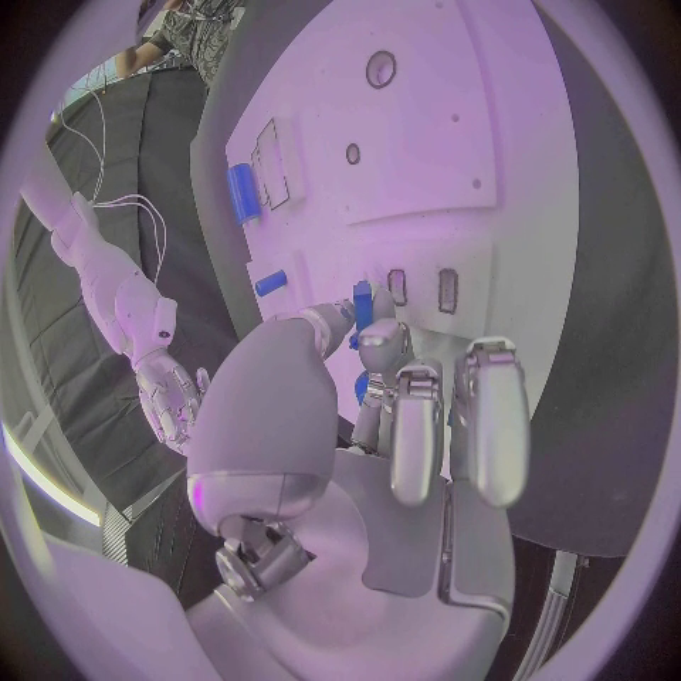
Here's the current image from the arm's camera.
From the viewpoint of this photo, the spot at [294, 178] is fifteen centimetres away.
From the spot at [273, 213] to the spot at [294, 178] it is seven centimetres.
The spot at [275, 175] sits sixteen centimetres from the camera.
